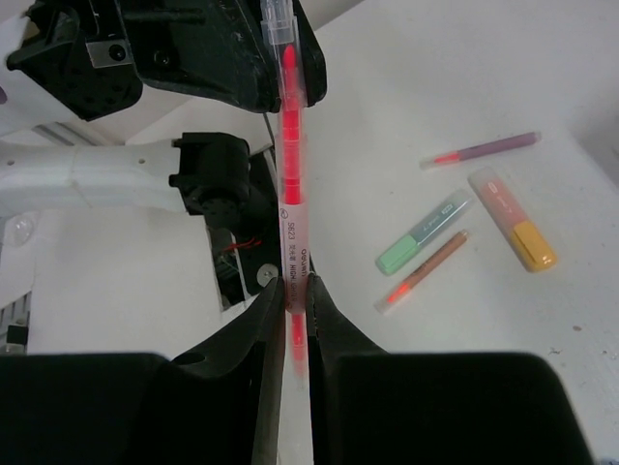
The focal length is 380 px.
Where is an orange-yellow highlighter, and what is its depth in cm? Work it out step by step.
Location: (527, 241)
Opposite edges: (479, 170), (546, 269)
Size in pixels = √((546 - 479)² + (269 - 170)²) = 120 px
Actual size ≈ 11.7 cm
Depth = focal length × actual size / size in pixels = 380 × 11.7 / 120 = 37.0 cm
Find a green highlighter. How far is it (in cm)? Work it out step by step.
Location: (452, 207)
Opposite edges: (381, 269), (468, 194)
Size in pixels = √((468 - 381)² + (269 - 194)²) = 115 px
Actual size ≈ 11.9 cm
Depth = focal length × actual size / size in pixels = 380 × 11.9 / 115 = 39.3 cm
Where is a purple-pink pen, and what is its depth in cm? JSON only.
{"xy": [525, 139], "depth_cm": 39.0}
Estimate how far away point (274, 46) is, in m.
0.10
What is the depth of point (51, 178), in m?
0.36
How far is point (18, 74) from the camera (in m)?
0.24
